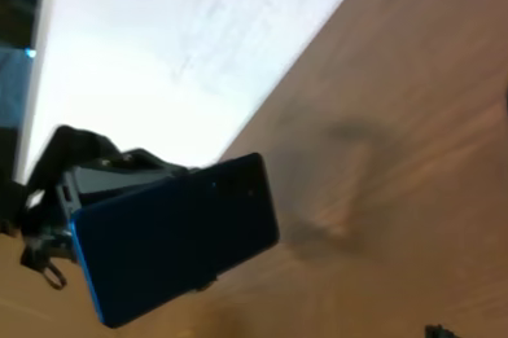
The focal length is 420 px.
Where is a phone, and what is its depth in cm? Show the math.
Location: (167, 235)
Edge pixels: (160, 181), (197, 289)
Apparent size = √((197 - 160)² + (289 - 181)²) = 114 px
Real size ≈ 7.6 cm
Depth = focal length × real size / apparent size = 420 × 7.6 / 114 = 28.0 cm
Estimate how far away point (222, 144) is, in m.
0.76
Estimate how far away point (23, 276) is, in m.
1.03
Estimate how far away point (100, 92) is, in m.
0.71
